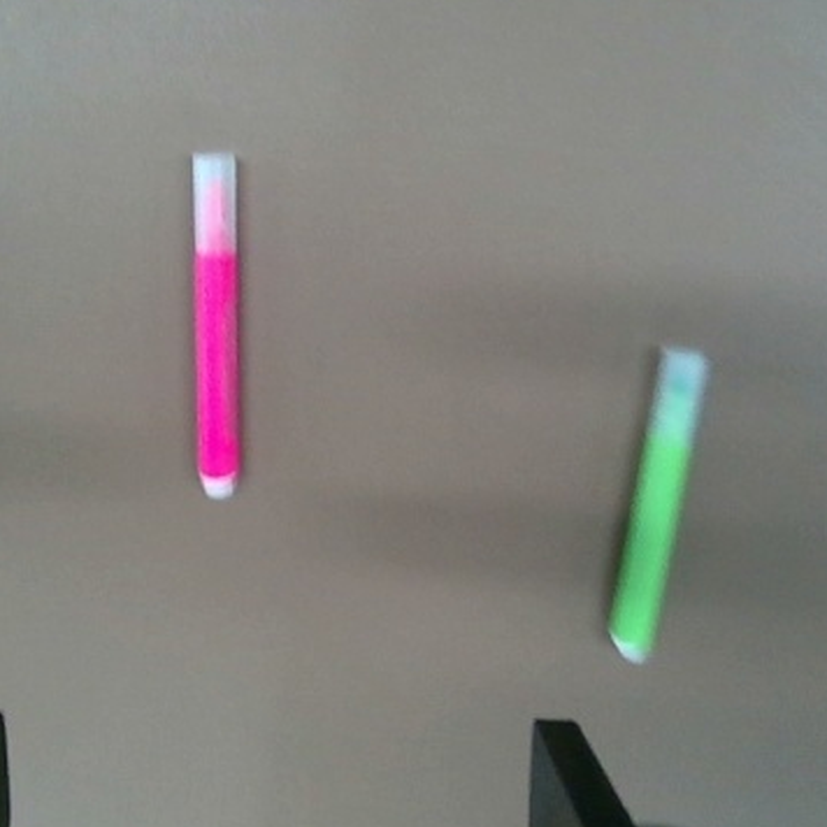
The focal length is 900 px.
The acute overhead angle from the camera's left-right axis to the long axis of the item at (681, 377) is 84°.
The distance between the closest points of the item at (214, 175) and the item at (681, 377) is 0.162 m.
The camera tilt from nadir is 18°.
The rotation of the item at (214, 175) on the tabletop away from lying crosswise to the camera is 87°.
